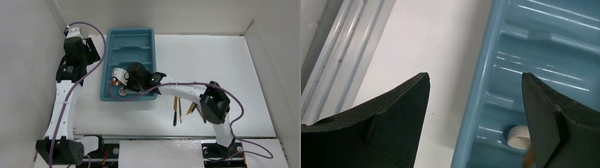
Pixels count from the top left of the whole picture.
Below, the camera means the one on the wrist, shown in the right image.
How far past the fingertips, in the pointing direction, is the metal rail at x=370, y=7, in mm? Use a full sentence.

Along the gripper's pointing direction, the metal rail at x=370, y=7 lies ahead of the fingertips by 264 millimetres.

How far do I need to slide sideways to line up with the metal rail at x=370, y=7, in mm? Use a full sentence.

The side-to-side move that centers the gripper on the metal rail at x=370, y=7 is 211 millimetres left.

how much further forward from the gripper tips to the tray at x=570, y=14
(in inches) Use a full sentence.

The approach depth from the fingertips to the tray at x=570, y=14 is about 10.5 inches.

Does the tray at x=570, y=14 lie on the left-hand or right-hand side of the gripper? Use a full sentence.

With respect to the fingers, the tray at x=570, y=14 is located on the right.

